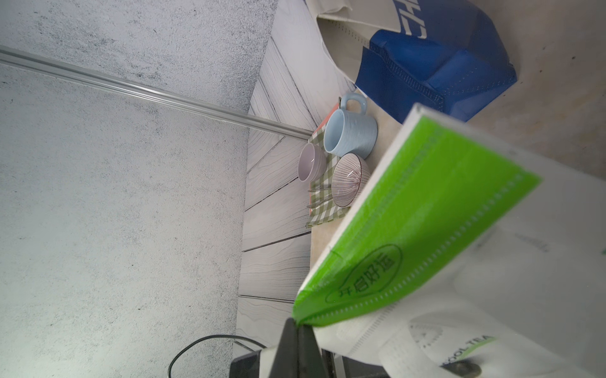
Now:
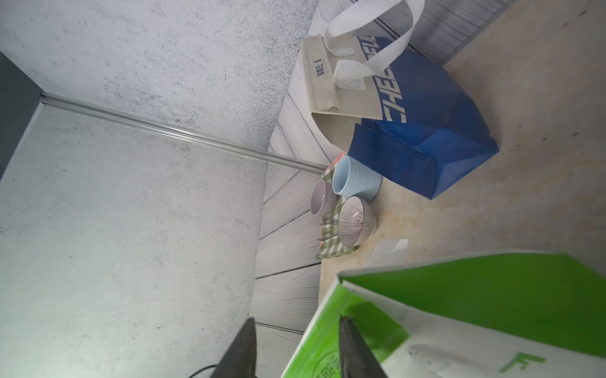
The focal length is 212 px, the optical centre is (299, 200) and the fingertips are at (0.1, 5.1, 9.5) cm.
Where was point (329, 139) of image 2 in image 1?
[335, 62]
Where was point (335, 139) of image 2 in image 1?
[341, 62]
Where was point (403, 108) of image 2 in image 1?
[422, 20]
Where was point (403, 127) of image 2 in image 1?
[417, 52]
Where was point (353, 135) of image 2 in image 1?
[361, 61]
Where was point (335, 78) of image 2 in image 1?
out of view
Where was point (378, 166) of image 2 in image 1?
[386, 102]
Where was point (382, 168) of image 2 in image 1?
[389, 104]
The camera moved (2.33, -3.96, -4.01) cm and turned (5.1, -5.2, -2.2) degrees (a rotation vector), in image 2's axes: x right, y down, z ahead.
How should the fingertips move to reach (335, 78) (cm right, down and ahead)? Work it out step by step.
Same point in image 1: out of view, so can't triangulate
Estimated depth ≈ 24.4 cm
Right of the camera ≈ 4.1 cm
Down from the camera ≈ -13.1 cm
From the fingertips = (right, down, depth) − fingertips = (4.1, -13.1, 24.4) − (0.1, 5.1, 9.5) = (4.0, -18.2, 14.9) cm
Between the fingers? no
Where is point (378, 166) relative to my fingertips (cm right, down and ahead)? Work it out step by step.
Same point in image 1: (386, 102)
Lens distortion: small, but non-square pixels can throw off triangulation
Estimated depth ≈ 29.8 cm
Right of the camera ≈ 11.1 cm
Down from the camera ≈ -4.5 cm
From the fingertips = (right, down, depth) − fingertips = (11.1, -4.5, 29.8) − (0.1, 5.1, 9.5) = (11.0, -9.6, 20.3) cm
Between the fingers? no
